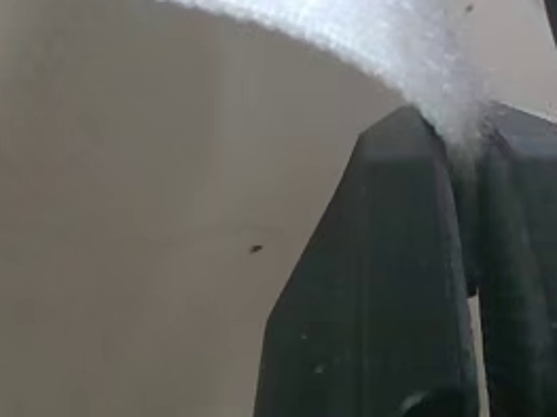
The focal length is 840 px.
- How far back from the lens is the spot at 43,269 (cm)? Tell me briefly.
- The range from the camera to the spot at 43,269 is 12.1cm.
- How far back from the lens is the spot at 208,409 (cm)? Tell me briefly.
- The range from the camera to the spot at 208,409 is 11.6cm.
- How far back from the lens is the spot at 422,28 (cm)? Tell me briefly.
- The range from the camera to the spot at 422,28 is 7.8cm.
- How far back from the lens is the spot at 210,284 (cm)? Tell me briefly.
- The range from the camera to the spot at 210,284 is 12.6cm.
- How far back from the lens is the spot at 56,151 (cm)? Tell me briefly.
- The range from the camera to the spot at 56,151 is 13.1cm.
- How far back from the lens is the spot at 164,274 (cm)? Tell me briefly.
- The range from the camera to the spot at 164,274 is 12.5cm.
